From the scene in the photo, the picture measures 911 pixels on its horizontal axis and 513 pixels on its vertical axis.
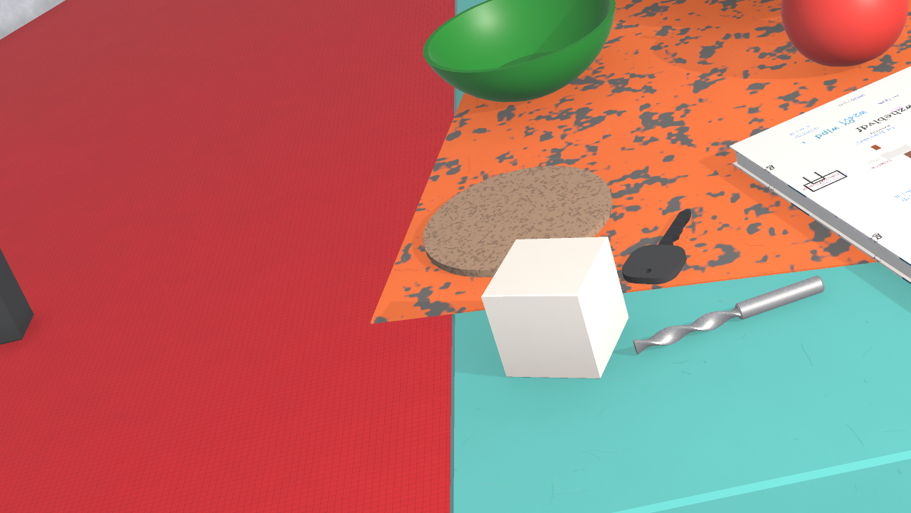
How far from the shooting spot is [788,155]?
2.175 ft

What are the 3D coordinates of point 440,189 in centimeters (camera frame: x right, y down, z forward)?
(-0.8, -3.6, 75.6)

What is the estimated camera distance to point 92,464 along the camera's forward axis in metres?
1.841

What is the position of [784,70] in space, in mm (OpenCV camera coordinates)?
(177, -100, 763)

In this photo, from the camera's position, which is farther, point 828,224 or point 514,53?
point 514,53

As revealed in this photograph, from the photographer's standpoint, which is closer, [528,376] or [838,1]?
[528,376]

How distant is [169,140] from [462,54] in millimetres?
1943

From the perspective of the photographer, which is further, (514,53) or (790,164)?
(514,53)

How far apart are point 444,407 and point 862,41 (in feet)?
3.554

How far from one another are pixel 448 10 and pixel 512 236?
89.50 inches

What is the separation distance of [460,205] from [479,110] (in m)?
0.119

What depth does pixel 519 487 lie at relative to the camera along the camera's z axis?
53.2 centimetres

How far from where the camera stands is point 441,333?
73.97 inches

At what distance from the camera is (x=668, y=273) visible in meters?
0.620

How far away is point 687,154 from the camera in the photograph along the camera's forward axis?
71.3 centimetres

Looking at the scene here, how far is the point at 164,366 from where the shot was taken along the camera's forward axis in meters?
2.003

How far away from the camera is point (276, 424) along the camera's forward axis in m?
1.804
